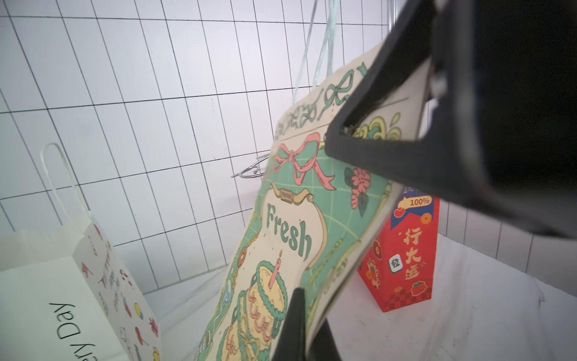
finger-to-white bag near [75, 310] gap (inches):
11.0
